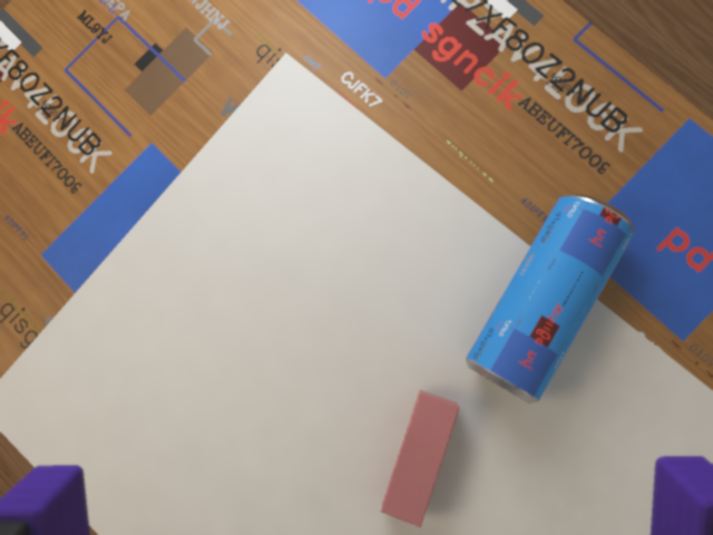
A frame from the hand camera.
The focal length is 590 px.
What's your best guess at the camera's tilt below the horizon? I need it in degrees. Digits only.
80
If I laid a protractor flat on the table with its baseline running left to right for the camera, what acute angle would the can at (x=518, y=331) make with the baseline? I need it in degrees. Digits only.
59
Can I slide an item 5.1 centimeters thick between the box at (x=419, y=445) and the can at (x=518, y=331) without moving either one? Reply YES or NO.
NO
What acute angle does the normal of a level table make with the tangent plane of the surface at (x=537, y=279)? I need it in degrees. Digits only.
56
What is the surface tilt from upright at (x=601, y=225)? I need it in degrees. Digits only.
86
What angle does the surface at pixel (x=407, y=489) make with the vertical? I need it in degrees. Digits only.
90
